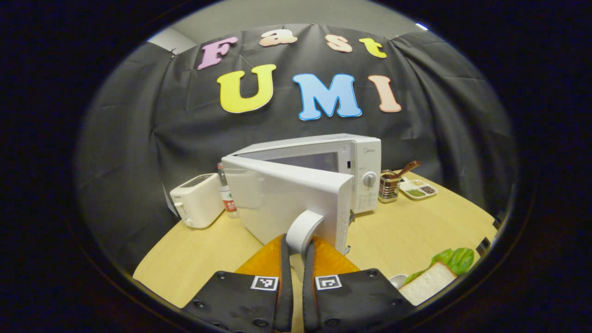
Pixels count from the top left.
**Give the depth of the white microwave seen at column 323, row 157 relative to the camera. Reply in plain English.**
The white microwave seen at column 323, row 157 is at a depth of 0.428 meters.

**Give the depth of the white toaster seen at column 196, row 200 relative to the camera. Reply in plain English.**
The white toaster seen at column 196, row 200 is at a depth of 0.427 meters.

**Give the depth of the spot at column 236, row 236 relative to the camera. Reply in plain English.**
The spot at column 236, row 236 is at a depth of 0.414 meters.

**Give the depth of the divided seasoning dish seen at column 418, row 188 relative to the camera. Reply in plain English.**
The divided seasoning dish seen at column 418, row 188 is at a depth of 0.486 meters.

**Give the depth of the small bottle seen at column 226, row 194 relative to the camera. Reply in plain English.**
The small bottle seen at column 226, row 194 is at a depth of 0.507 meters.

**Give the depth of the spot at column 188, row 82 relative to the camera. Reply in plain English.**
The spot at column 188, row 82 is at a depth of 0.598 meters.

